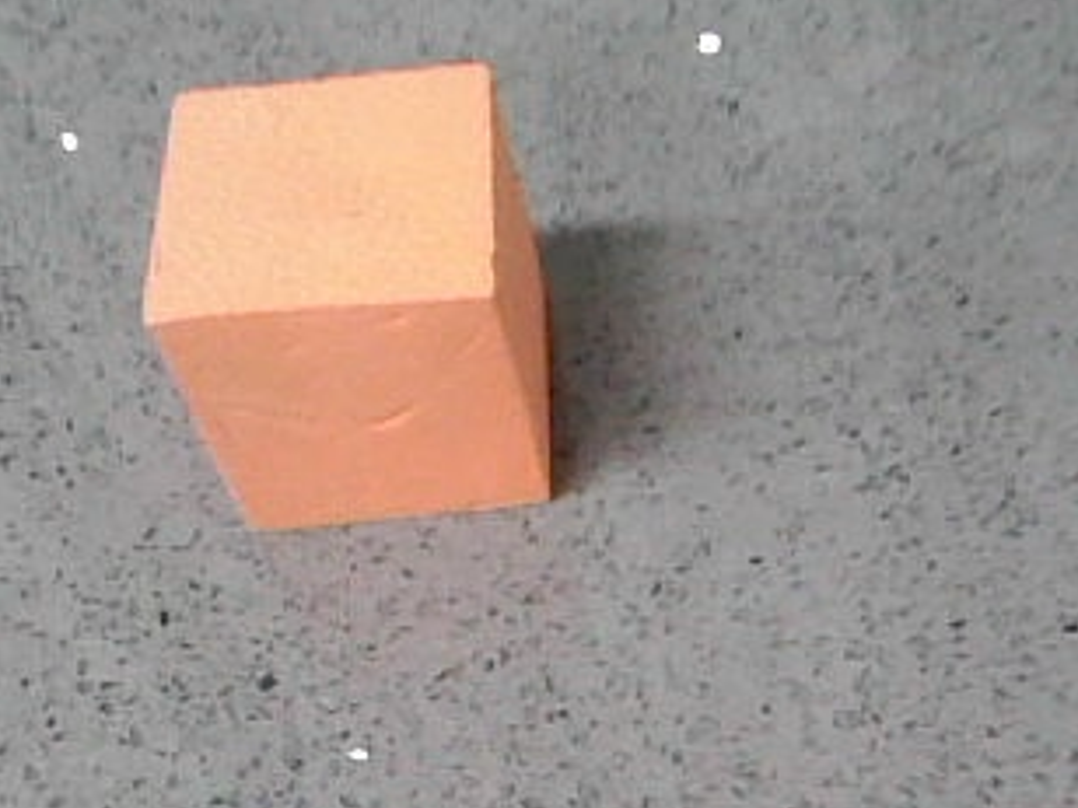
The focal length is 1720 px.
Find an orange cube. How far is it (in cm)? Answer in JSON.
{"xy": [344, 285], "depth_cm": 29.3}
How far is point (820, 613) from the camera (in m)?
0.321
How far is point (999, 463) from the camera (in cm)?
33.8
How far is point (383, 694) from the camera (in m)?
0.318
